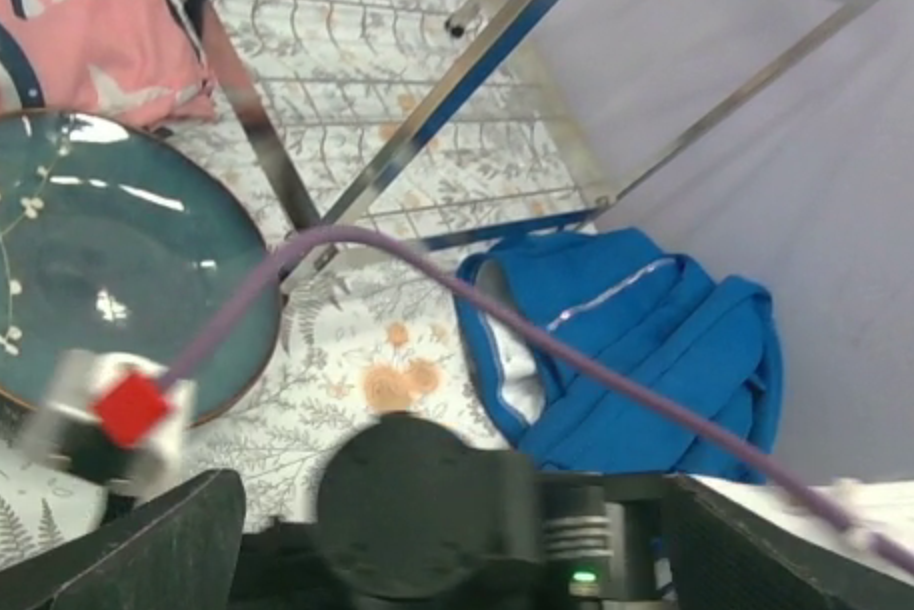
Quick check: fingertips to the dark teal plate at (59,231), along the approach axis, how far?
29.1 cm.
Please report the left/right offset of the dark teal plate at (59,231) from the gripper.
23.7 cm left.
